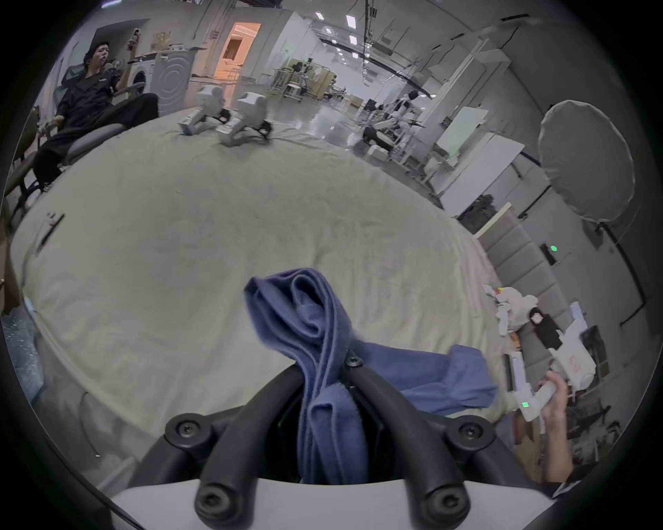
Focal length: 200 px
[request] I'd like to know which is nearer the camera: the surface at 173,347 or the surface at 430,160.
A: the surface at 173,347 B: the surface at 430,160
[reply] A
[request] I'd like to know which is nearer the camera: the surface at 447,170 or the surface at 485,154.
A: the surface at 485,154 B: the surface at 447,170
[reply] A
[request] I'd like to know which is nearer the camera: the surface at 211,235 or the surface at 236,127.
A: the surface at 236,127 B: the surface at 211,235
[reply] B
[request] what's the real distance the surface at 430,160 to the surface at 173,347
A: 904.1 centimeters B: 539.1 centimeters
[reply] B
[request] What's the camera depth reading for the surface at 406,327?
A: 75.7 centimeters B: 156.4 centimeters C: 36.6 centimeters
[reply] C
